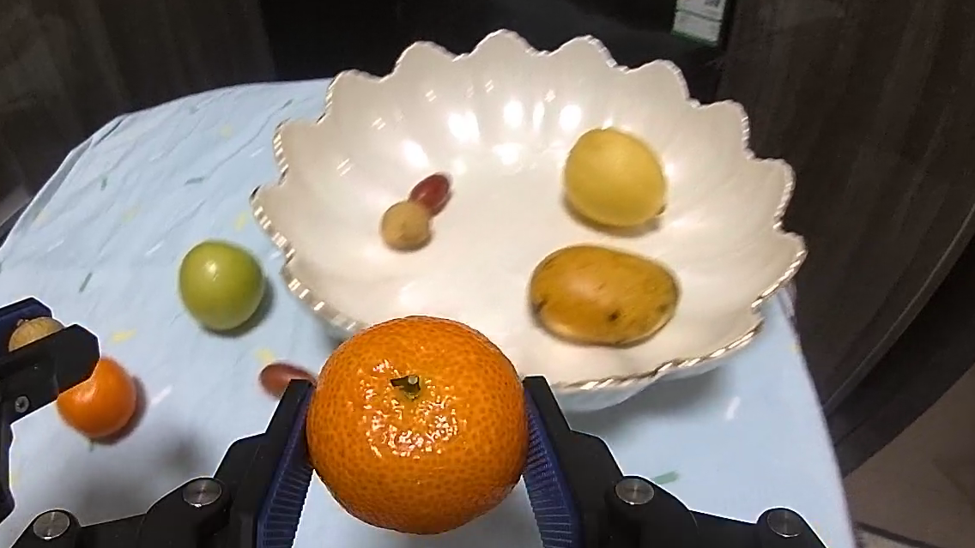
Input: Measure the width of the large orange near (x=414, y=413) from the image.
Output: roughly 4.3cm
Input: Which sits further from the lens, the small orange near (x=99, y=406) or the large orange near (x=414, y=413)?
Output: The small orange lies farther out.
